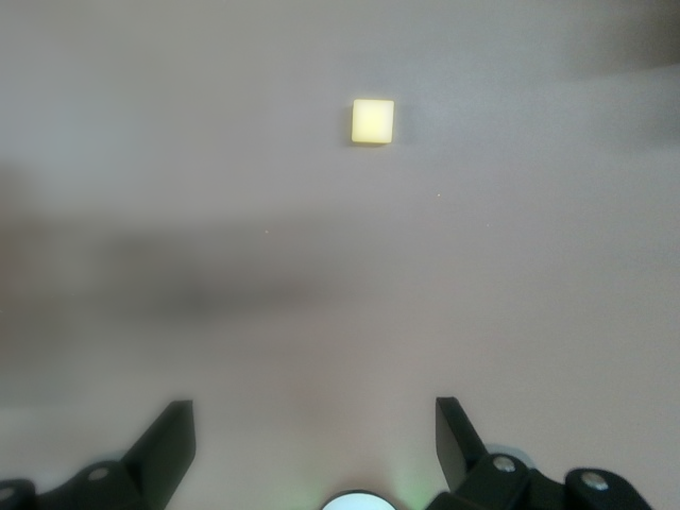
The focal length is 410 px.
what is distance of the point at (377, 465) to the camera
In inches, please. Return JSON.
{"estimate_in": 26.6}
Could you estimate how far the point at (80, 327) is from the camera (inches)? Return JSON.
{"estimate_in": 24.8}
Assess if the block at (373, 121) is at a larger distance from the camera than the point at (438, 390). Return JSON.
{"estimate": false}
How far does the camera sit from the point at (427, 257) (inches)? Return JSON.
{"estimate_in": 23.2}
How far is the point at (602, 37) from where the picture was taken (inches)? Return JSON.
{"estimate_in": 20.3}
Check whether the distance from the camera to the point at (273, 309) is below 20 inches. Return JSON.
{"estimate": false}
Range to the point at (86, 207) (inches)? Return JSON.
{"estimate_in": 23.0}
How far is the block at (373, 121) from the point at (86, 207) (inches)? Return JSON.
{"estimate_in": 16.7}
